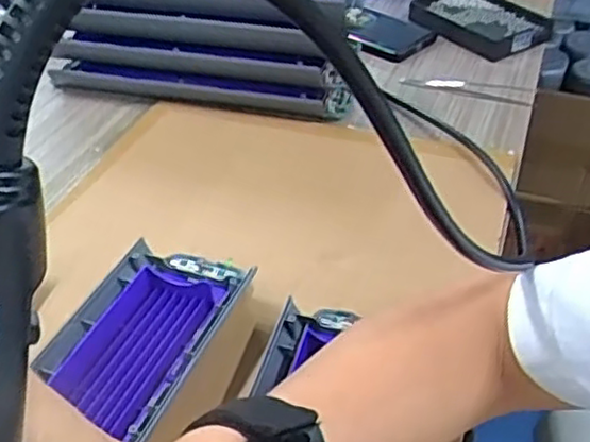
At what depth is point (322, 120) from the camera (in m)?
0.703

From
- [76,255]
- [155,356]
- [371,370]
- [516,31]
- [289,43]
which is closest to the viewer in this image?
[371,370]

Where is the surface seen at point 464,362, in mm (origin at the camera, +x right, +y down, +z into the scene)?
(74, 62, 324)

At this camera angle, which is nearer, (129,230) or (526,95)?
(129,230)

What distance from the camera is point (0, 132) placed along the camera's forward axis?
0.462 feet

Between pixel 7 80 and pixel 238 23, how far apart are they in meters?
0.553

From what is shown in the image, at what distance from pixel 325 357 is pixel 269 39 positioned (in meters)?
0.431

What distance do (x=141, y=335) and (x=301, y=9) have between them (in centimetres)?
35.1

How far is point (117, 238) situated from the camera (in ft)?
2.011

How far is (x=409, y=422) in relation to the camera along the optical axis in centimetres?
30.4

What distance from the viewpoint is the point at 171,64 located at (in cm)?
72.1

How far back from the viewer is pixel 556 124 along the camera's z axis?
1021 mm

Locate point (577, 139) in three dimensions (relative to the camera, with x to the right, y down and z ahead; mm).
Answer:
(392, -113, 1027)

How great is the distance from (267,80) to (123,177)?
0.166 m

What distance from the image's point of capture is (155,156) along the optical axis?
642mm

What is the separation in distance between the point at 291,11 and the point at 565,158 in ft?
1.779

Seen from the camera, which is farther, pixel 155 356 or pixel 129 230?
pixel 129 230

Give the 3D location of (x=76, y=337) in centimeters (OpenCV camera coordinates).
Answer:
(-12.8, 6.8, 43.8)

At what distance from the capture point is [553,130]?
1.025 m

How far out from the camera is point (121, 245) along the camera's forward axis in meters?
0.611

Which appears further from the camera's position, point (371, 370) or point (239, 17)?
point (239, 17)

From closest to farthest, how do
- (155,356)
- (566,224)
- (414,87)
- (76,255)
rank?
(155,356) < (76,255) < (414,87) < (566,224)

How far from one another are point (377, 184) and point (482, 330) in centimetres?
34.0
